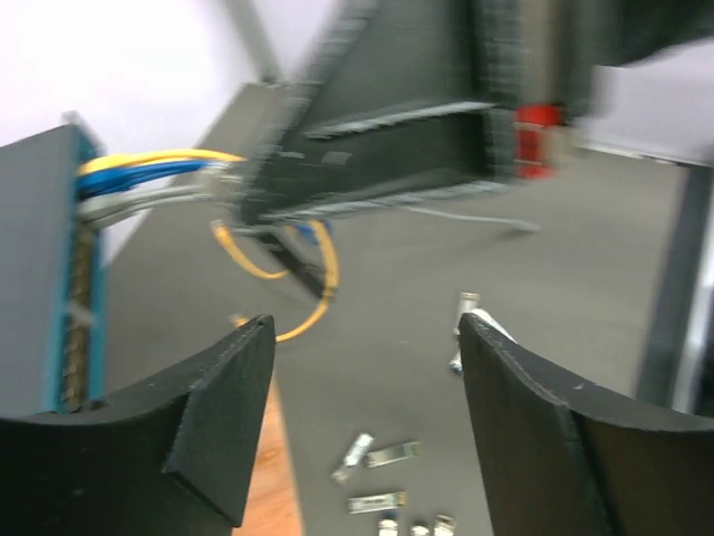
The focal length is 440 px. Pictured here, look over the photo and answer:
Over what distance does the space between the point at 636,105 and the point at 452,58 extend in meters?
0.57

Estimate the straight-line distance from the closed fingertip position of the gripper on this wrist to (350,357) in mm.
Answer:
374

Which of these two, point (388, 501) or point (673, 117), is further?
point (673, 117)

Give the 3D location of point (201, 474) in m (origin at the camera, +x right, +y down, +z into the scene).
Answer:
(-0.032, 0.041, 0.085)

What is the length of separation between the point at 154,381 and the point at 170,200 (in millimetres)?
263

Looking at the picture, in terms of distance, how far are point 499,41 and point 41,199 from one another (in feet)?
1.05

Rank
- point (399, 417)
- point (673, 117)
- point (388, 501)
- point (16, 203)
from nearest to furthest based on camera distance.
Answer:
point (16, 203) < point (388, 501) < point (399, 417) < point (673, 117)

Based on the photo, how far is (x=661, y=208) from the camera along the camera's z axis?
52.5 centimetres

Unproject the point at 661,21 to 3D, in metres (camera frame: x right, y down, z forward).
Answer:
(0.081, -0.067, 0.118)

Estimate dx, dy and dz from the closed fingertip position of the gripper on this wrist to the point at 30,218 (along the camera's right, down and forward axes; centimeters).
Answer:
(-22.4, -5.3, 14.1)

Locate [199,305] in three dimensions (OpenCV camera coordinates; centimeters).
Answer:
(-22.1, 4.9, 58.7)

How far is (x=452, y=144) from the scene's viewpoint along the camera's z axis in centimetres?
12.6

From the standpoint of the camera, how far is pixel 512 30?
10.1cm

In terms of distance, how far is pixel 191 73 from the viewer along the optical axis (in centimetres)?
68.3

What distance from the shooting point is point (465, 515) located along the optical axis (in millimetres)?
418

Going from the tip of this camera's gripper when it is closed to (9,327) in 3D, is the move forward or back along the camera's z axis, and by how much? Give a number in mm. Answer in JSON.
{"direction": "forward", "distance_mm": 97}

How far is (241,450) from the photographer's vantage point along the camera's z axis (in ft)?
0.36

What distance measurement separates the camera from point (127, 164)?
1.072 ft

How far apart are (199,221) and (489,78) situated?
0.61 metres

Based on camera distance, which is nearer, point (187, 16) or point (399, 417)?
point (399, 417)

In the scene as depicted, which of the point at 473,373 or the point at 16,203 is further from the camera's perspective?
the point at 16,203

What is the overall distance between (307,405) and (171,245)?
0.33 meters

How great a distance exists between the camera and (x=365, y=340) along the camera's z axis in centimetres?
52.0

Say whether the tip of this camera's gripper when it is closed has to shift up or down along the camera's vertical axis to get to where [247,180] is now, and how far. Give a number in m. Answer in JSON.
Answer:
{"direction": "up", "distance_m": 0.045}

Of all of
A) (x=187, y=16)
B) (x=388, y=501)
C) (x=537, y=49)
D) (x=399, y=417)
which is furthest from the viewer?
(x=187, y=16)

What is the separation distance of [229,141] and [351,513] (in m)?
0.58

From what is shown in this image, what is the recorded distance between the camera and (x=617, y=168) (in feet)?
1.84
